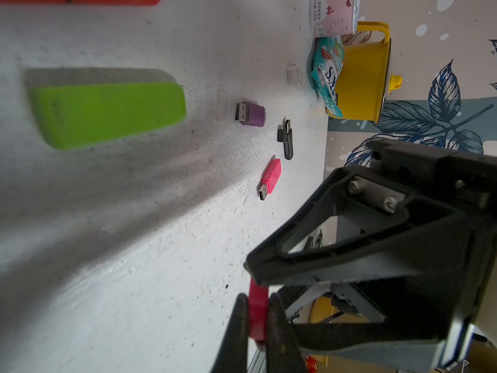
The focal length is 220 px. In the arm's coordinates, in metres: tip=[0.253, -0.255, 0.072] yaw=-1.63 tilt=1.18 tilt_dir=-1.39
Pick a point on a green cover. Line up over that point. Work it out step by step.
Green cover: pixel (82, 114)
Where the gripper would land: (154, 267)
Error right in the image ≈ -0.028 m
Error up in the image ≈ 0.072 m
Image right, in the arm's axes = (cos(yaw), sin(yaw)) = (cos(-1.63), sin(-1.63)) = (-0.059, -0.998)
Image up, in the arm's axes = (-sin(yaw), cos(yaw)) = (0.998, -0.059)
Move = error right * image right + error up * image up = -0.028 * (-0.059, -0.998) + 0.072 * (0.998, -0.059) = (0.074, 0.024) m
Target = tip + move = (0.253, -0.255) + (0.074, 0.024) = (0.327, -0.231) m
Distance to move = sqrt(0.074^2 + 0.024^2) = 0.078 m
Already lined up (within 0.02 m)? 0.078 >= 0.02, so no
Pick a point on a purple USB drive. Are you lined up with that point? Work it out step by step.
Purple USB drive: pixel (249, 113)
Where the gripper would land: (154, 267)
Error right in the image ≈ 0.095 m
Error up in the image ≈ 0.074 m
Image right, in the arm's axes = (cos(yaw), sin(yaw)) = (cos(-1.63), sin(-1.63)) = (-0.059, -0.998)
Image up, in the arm's axes = (-sin(yaw), cos(yaw)) = (0.998, -0.059)
Move = error right * image right + error up * image up = 0.095 * (-0.059, -0.998) + 0.074 * (0.998, -0.059) = (0.068, -0.099) m
Target = tip + move = (0.253, -0.255) + (0.068, -0.099) = (0.321, -0.354) m
Distance to move = sqrt(0.068^2 + (-0.099)^2) = 0.120 m
Lined up (within 0.02 m)? 0.120 >= 0.02, so no
